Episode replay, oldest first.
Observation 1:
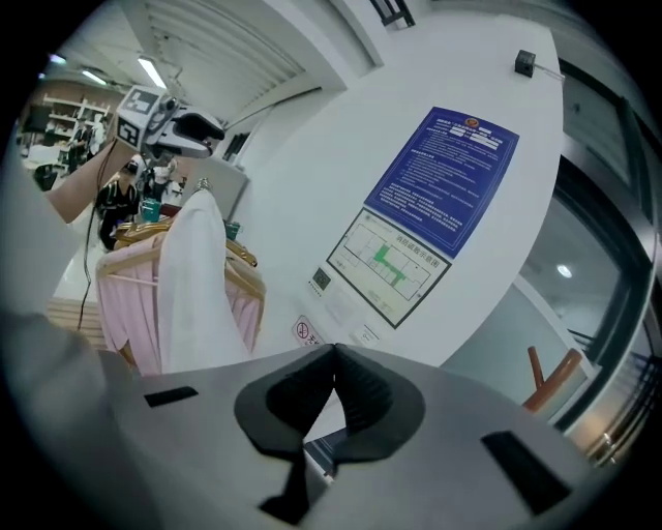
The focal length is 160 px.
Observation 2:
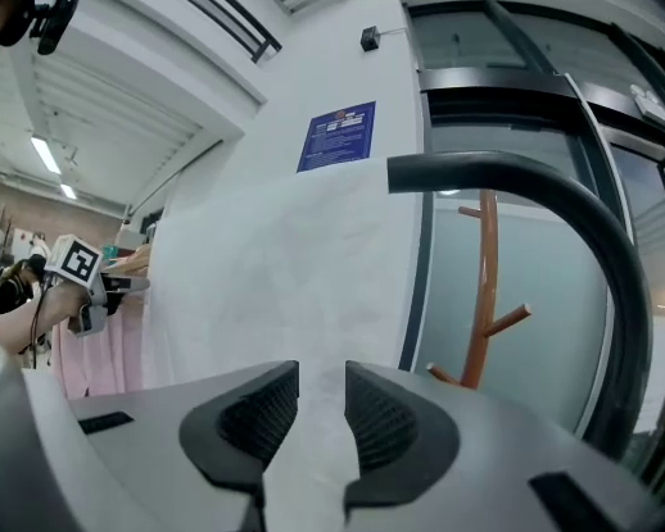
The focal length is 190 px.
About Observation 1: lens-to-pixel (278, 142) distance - 91.1 centimeters.
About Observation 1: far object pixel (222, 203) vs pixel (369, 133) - Pixel (222, 203).
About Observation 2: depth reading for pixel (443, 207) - 78.8 centimeters.
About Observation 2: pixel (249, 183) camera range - 88.1 centimeters.
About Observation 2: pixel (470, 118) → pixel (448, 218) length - 65.8 centimeters.
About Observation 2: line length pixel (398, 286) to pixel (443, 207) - 55.3 centimeters.
